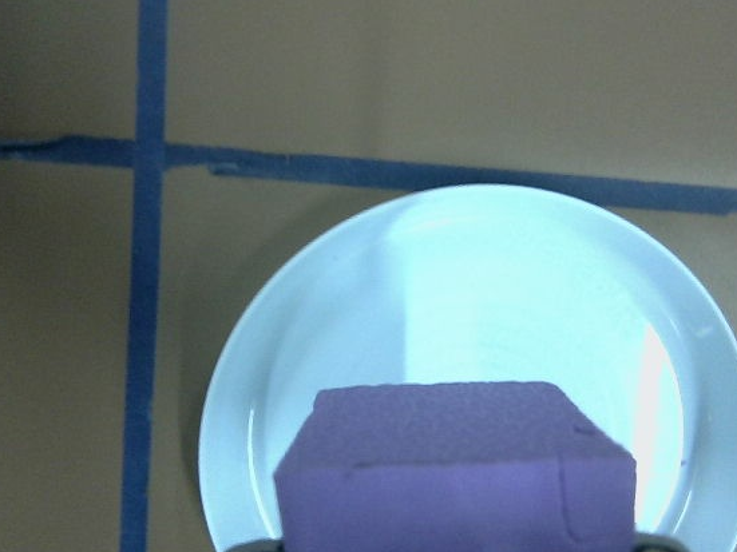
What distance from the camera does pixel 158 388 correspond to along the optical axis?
23.3 centimetres

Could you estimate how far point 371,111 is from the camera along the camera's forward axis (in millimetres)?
217

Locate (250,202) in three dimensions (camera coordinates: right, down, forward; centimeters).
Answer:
(-4.1, -2.6, 22.0)

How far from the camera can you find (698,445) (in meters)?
0.225

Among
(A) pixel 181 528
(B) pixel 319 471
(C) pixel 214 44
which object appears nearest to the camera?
(B) pixel 319 471

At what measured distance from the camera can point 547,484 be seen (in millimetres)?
107

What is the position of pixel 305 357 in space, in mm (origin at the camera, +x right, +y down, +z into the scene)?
(-23, 30, 228)

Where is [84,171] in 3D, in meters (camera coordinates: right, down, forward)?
(-0.099, -0.036, 0.221)

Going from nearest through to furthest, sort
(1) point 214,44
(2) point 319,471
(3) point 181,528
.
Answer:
(2) point 319,471 → (1) point 214,44 → (3) point 181,528

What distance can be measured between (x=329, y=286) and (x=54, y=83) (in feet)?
0.385

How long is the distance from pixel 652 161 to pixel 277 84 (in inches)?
5.32

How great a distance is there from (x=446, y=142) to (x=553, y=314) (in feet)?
0.242

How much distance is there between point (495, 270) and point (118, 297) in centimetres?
13.7

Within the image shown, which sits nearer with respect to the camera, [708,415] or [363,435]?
[363,435]

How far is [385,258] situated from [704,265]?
4.57 inches

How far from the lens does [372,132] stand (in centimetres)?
21.8

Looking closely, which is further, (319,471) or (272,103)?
(272,103)

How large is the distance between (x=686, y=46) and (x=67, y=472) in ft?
0.889

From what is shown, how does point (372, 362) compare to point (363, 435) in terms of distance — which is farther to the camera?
point (372, 362)

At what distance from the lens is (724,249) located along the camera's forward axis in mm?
219

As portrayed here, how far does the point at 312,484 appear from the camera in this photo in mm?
109

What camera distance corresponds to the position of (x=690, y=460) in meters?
0.227

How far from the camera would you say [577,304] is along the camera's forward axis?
0.223m
